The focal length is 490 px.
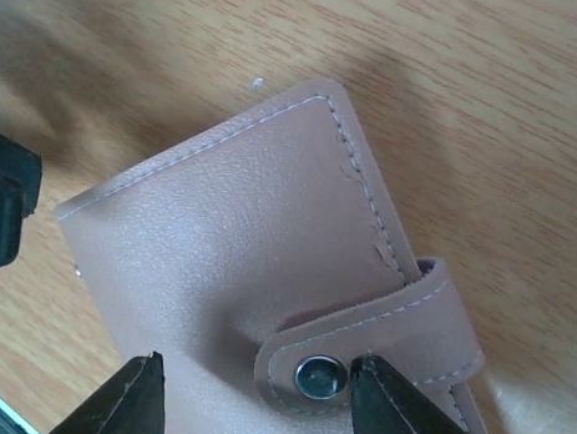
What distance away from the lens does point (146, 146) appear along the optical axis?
0.407ft

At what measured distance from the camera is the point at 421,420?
0.226ft

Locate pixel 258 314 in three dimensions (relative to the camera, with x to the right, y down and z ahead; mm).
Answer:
(-6, 20, 99)

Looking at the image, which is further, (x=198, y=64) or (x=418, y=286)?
(x=198, y=64)

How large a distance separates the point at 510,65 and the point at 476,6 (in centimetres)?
1.3

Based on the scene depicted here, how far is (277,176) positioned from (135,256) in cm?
3.6

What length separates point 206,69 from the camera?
0.114 metres

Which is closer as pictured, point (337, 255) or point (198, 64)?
point (337, 255)

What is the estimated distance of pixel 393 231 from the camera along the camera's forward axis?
0.091m

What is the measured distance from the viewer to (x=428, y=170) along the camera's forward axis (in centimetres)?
10.3

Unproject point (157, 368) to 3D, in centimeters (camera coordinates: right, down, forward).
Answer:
(-2.6, 3.0, 9.6)

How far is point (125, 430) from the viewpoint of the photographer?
7.4cm

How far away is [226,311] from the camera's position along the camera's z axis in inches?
3.96

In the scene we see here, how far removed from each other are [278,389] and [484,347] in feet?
0.148

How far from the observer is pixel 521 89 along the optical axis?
94 mm

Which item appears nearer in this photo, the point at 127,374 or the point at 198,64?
the point at 127,374

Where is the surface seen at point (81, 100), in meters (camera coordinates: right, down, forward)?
(-0.056, -0.031, 0.128)

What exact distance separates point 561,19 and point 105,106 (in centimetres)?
10.4

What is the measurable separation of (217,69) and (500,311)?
3.20 inches

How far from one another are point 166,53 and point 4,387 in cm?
13.1

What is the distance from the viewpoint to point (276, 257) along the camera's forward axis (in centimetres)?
9.6
